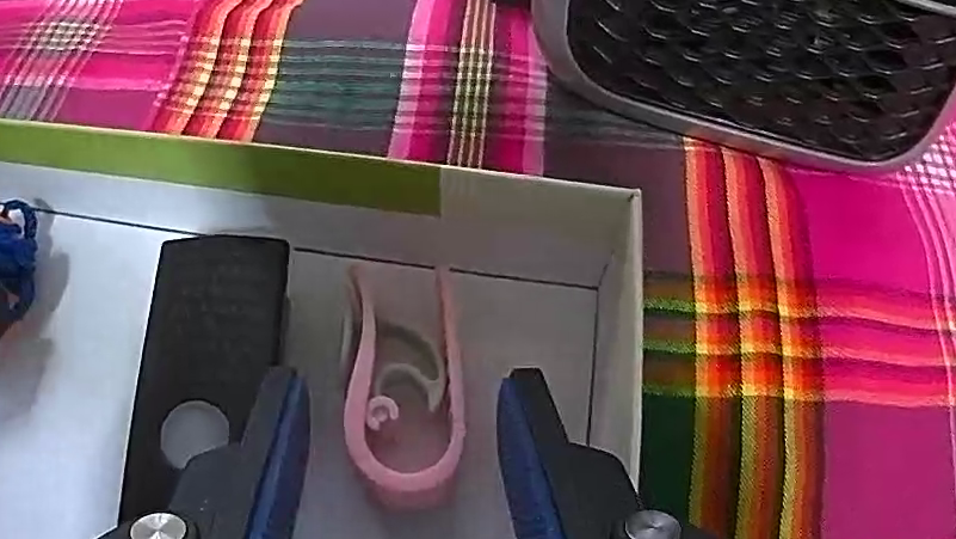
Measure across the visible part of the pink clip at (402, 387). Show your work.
True size ≈ 2.0 cm
Edge pixels: (347, 387), (462, 387)
Apparent size = 462 − 347 = 115 px
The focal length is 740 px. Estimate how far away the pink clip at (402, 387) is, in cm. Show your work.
Depth = focal length × true size ÷ apparent size = 740 × 2.0 ÷ 115 = 12.9 cm
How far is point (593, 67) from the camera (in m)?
0.166
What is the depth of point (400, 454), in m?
0.124
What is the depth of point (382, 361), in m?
0.133
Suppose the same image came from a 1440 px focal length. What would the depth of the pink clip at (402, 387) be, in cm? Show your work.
Depth = focal length × true size ÷ apparent size = 1440 × 2.0 ÷ 115 = 25.0 cm
